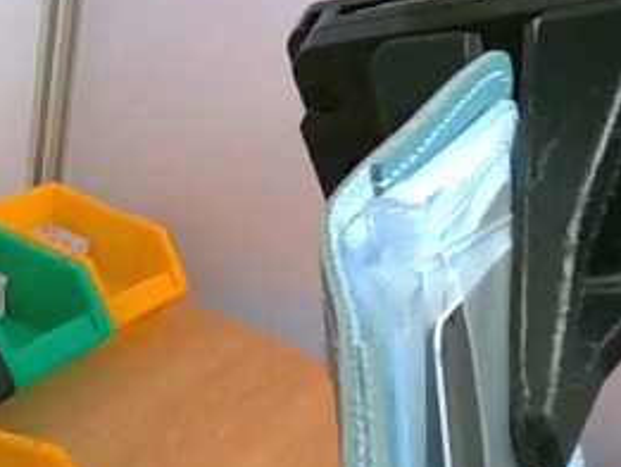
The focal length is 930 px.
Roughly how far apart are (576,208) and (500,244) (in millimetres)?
14

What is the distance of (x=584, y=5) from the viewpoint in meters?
0.163

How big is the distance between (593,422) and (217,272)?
41.3 cm

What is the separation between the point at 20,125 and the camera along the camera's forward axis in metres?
1.003

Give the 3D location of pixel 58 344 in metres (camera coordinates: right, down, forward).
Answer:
(-0.207, 0.092, 0.780)

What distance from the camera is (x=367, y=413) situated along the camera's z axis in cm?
8.4

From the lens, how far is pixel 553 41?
6.28 inches

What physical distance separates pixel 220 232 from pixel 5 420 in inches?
12.62

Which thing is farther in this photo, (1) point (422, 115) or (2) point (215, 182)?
(2) point (215, 182)

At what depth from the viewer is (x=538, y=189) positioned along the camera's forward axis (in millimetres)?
146

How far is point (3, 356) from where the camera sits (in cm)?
72.5

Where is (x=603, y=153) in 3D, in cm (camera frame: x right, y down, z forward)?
(4.7, -1.3, 14.6)

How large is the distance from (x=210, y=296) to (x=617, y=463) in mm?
450

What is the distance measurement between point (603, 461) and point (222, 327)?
39.2 centimetres

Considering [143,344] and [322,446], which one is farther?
[143,344]

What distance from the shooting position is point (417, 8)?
7.32 inches

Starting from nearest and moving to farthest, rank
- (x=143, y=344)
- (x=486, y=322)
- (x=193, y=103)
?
(x=486, y=322) < (x=143, y=344) < (x=193, y=103)

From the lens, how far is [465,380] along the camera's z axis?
11.3 centimetres

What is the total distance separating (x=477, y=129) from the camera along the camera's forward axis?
0.144 m

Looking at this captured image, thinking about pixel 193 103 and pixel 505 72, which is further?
pixel 193 103

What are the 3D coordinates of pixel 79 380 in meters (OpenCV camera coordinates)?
(-0.196, 0.125, 0.805)

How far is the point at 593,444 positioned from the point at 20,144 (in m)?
0.665

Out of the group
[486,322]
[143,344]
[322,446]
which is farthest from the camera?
[143,344]
